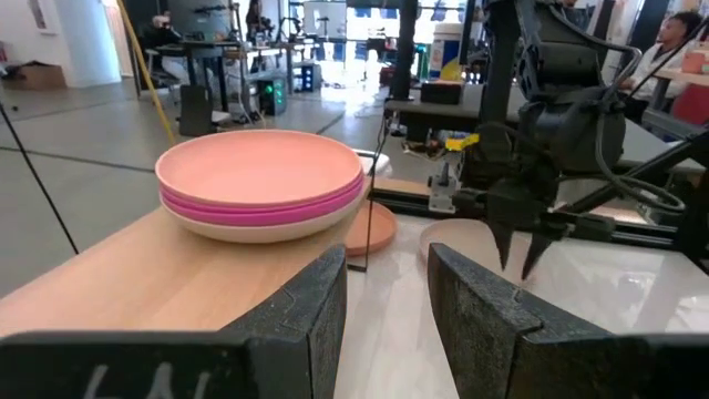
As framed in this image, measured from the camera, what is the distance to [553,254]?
1.943 ft

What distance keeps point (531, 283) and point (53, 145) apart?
4.076 metres

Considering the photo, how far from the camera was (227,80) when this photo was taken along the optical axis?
4.198 meters

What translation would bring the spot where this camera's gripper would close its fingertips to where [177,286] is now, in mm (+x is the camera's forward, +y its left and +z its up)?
(155, 143, -43)

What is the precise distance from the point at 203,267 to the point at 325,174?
5.76 inches

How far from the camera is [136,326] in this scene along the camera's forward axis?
230mm

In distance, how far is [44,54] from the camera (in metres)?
4.701

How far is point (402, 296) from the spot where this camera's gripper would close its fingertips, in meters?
0.396

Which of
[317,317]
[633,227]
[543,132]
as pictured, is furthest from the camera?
[633,227]

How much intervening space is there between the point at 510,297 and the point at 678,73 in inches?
130.77

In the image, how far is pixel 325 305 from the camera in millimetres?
69

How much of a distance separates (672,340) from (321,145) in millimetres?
384

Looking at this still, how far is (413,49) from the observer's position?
3.333 feet

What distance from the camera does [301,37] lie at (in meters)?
4.662

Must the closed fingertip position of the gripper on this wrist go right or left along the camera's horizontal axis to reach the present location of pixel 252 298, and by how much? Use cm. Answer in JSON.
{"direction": "left", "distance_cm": 8.6}

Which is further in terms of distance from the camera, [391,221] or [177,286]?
[391,221]

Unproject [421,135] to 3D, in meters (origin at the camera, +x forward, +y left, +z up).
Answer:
(1.037, -0.186, 0.194)

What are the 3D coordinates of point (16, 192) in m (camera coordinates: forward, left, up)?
(2.438, 2.347, 0.073)

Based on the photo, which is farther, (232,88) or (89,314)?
(232,88)

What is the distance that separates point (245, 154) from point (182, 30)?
13.275ft

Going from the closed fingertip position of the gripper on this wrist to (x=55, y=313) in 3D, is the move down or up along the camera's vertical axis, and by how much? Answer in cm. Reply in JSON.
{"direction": "down", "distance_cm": 5.4}

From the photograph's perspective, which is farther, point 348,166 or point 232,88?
point 232,88

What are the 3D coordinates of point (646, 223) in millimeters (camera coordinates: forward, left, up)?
(691, -564, -40)

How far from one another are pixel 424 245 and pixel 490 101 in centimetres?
27.5

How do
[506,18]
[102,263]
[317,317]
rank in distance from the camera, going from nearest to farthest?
[317,317] → [102,263] → [506,18]

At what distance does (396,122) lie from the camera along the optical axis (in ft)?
3.487

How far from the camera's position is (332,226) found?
35.4 centimetres
